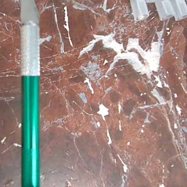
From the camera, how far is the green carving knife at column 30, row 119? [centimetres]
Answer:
approx. 9.0 centimetres
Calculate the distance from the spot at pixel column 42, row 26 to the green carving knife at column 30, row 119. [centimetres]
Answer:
approx. 10.5 centimetres
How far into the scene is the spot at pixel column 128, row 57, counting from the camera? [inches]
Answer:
approx. 8.6 inches
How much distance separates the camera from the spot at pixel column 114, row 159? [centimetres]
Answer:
approx. 19.9 centimetres
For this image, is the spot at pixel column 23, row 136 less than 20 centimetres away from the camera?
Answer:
yes
